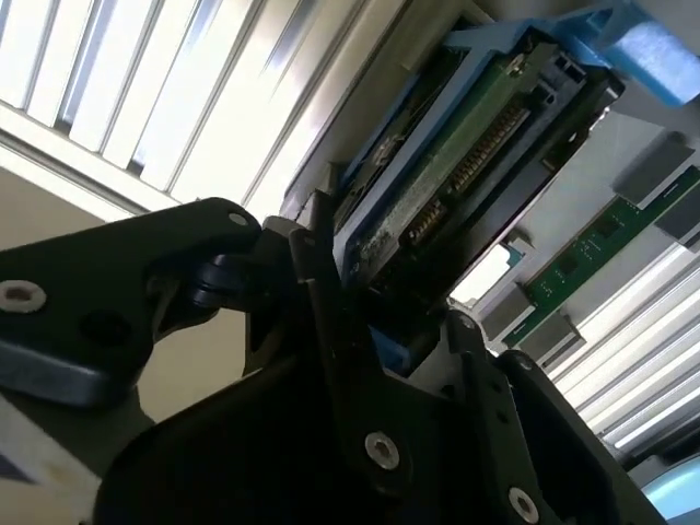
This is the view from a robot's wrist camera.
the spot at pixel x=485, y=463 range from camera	72 millimetres
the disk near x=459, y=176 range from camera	109 millimetres
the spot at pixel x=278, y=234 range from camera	118 millimetres
